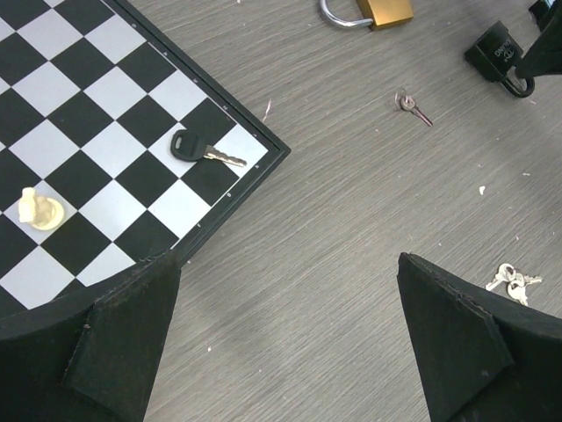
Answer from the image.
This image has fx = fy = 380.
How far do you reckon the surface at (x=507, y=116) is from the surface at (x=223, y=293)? 374 millimeters.
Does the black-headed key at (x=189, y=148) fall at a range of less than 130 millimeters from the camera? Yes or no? No.
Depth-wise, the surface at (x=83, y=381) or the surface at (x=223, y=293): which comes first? The surface at (x=83, y=381).
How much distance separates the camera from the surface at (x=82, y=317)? 84 millimeters.
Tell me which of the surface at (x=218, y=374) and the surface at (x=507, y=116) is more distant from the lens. The surface at (x=507, y=116).
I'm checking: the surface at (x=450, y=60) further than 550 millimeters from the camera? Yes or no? No.
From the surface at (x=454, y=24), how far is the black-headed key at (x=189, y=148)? 353 millimeters.
